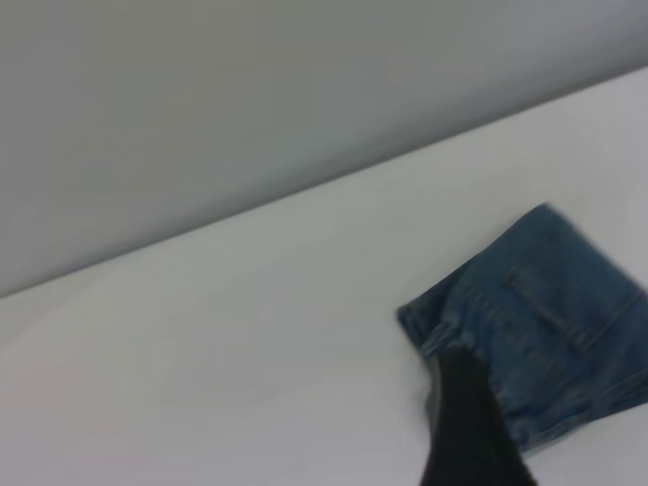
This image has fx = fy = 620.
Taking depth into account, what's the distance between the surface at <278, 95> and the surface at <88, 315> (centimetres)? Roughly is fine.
Around 31 cm, point to point.
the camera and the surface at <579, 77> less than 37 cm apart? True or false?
False.
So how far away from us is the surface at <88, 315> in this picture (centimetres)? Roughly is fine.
The depth is 65 cm.
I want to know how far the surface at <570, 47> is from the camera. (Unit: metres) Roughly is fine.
Approximately 0.61 m.
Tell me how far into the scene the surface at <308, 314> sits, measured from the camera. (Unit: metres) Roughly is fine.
Approximately 0.57 m.
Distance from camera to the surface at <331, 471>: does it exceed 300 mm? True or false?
True.
